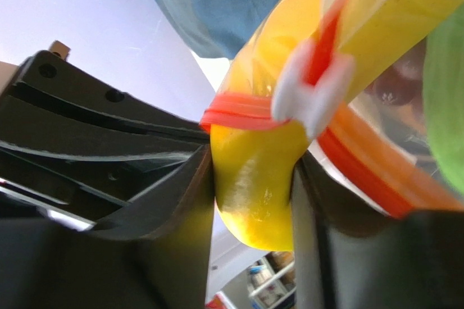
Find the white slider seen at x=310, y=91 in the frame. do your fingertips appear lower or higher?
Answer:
lower
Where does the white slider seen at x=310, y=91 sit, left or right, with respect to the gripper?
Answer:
right
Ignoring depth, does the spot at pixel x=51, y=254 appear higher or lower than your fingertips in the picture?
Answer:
lower
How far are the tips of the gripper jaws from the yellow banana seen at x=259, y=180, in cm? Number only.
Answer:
3.0
